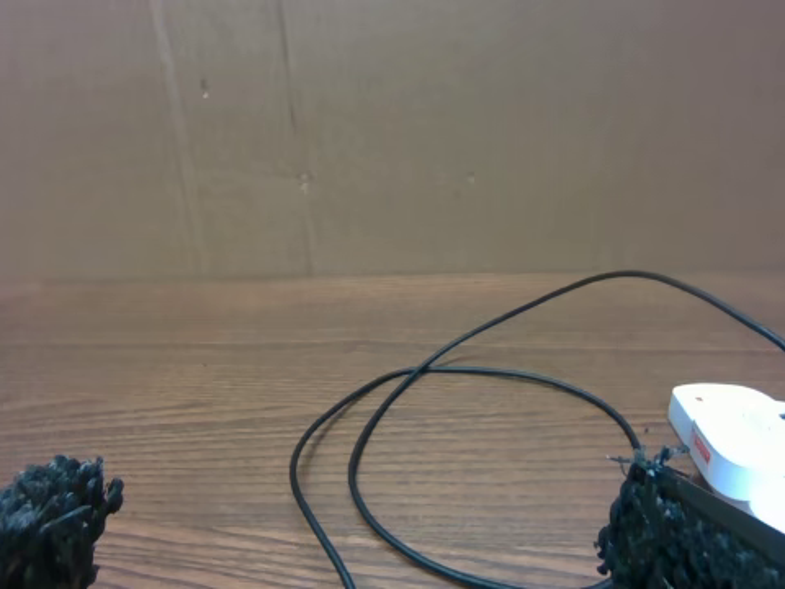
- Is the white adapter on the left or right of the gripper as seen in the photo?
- right
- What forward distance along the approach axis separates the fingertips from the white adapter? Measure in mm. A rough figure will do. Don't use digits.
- one hundred thirty-three millimetres
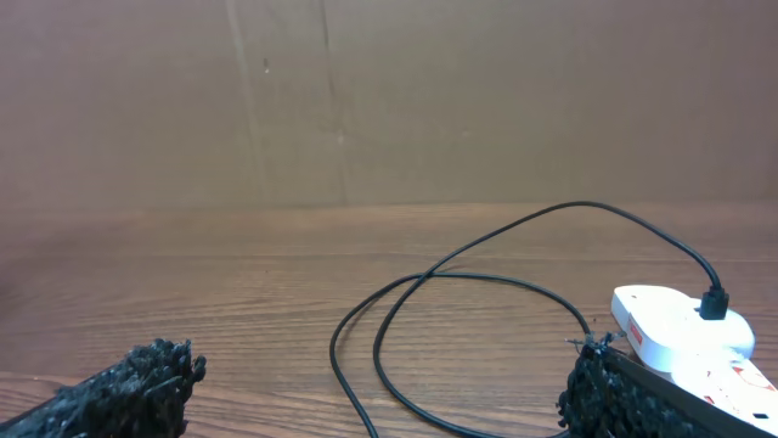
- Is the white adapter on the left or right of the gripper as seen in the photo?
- right
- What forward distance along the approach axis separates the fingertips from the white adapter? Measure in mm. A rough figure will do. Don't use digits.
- one hundred thirty-two millimetres
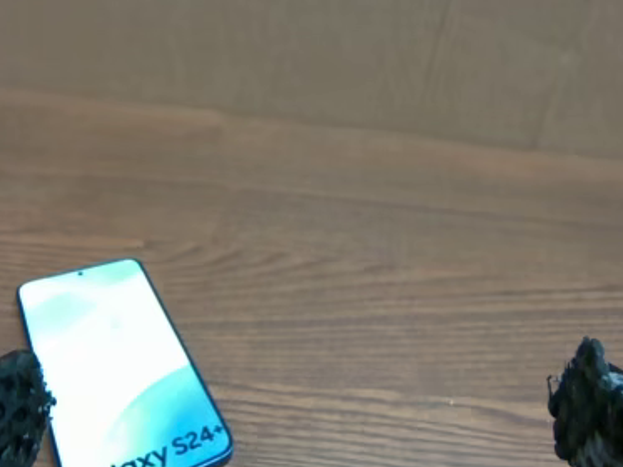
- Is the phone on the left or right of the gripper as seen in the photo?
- left
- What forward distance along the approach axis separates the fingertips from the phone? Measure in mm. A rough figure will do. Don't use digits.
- one hundred five millimetres
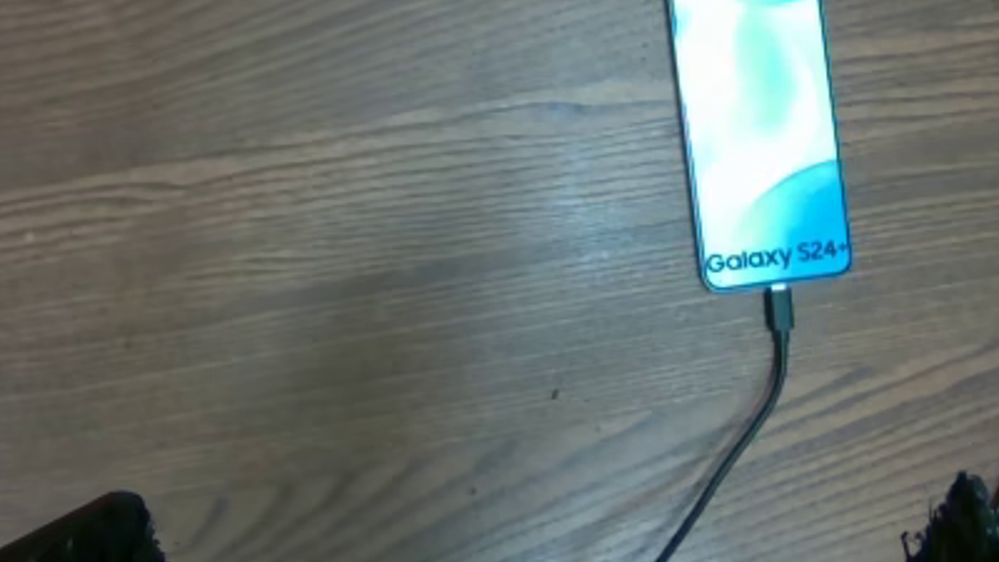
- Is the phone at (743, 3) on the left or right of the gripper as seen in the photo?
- right
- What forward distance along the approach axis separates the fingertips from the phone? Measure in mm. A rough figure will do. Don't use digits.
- three hundred thirty-nine millimetres
